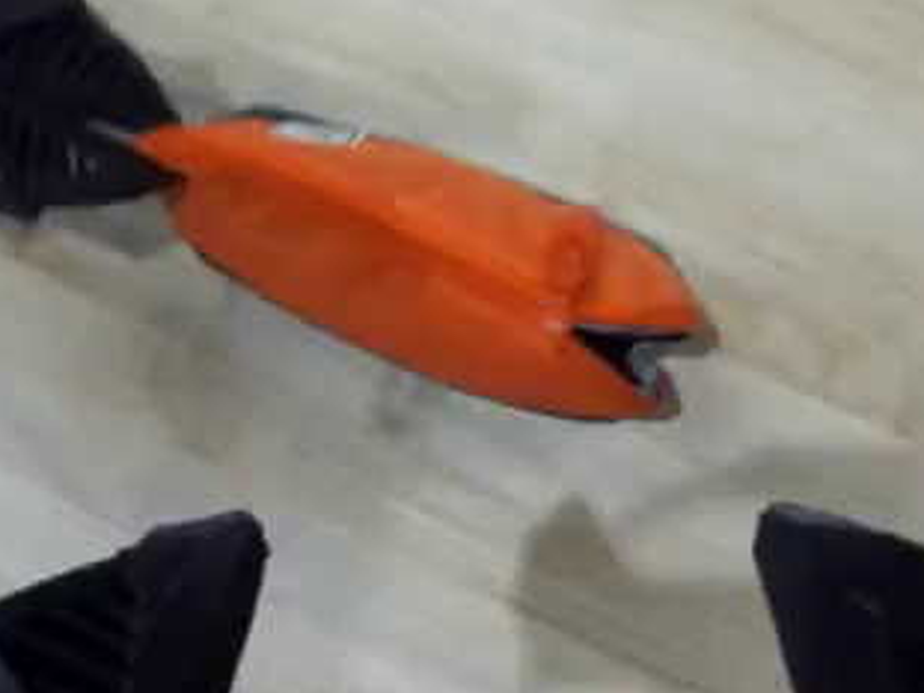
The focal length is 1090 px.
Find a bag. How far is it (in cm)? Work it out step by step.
Location: (402, 242)
Endpoints: (369, 350), (444, 156)
Apparent size = √((444 − 369)² + (350 − 156)²) = 208 px
Real size ≈ 8.1 cm
Depth = focal length × real size ÷ apparent size = 1090 × 8.1 ÷ 208 = 42.4 cm
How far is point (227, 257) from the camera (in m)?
0.443
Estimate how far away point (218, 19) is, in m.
0.503
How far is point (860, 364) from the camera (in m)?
0.450
